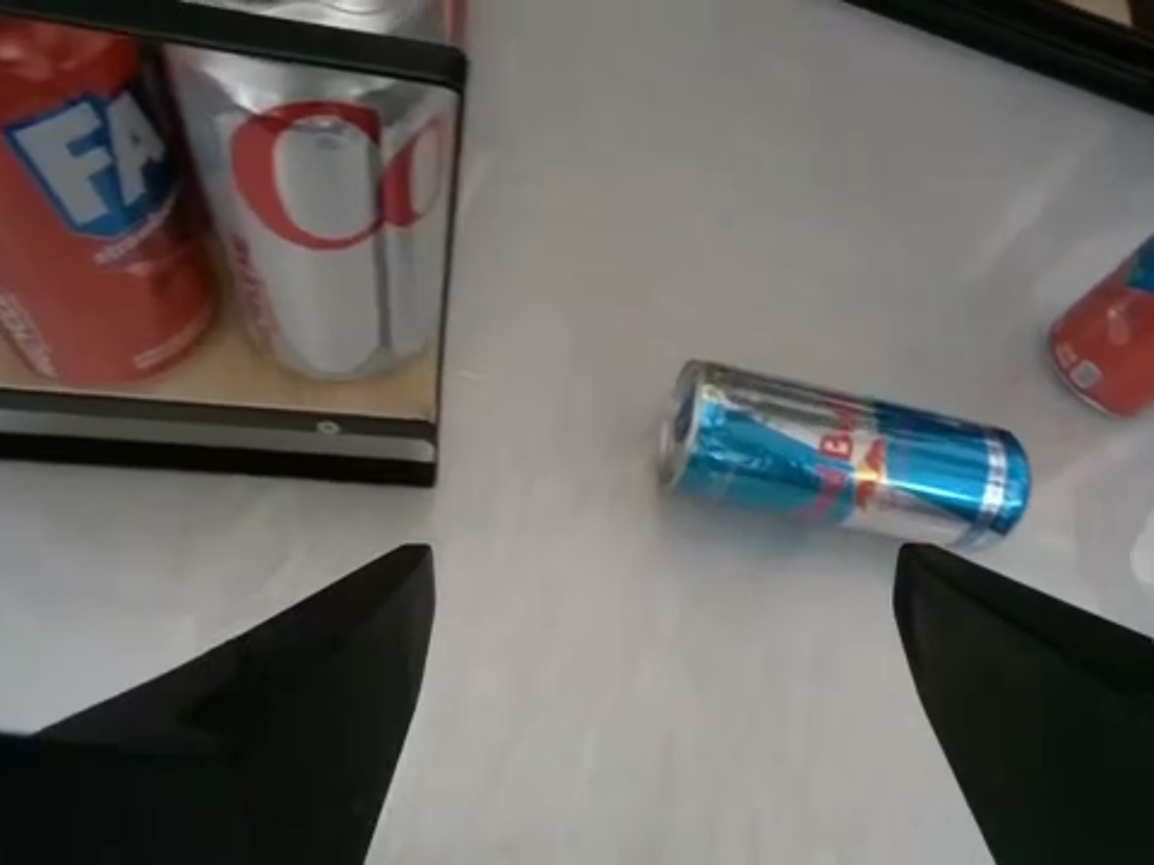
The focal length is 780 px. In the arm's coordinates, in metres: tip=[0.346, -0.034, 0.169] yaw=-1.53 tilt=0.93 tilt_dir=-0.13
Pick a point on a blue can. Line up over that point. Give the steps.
Blue can: pixel (845, 462)
Where the gripper would land: (501, 777)
Error right in the picture: about 0.112 m
Error up in the picture: about 0.102 m
Picture right, in the arm's axes = (cos(yaw), sin(yaw)) = (cos(-1.53), sin(-1.53)) = (0.041, -0.999)
Picture up, in the arm's axes = (-sin(yaw), cos(yaw)) = (0.999, 0.041)
Move = error right * picture right + error up * picture up = 0.112 * (0.041, -0.999) + 0.102 * (0.999, 0.041) = (0.106, -0.108) m
Goal = tip + move = (0.346, -0.034) + (0.106, -0.108) = (0.452, -0.142) m
Distance to move = sqrt(0.106^2 + (-0.108)^2) = 0.151 m
Lined up to begin with (within 0.02 m)? 0.151 >= 0.02, so no
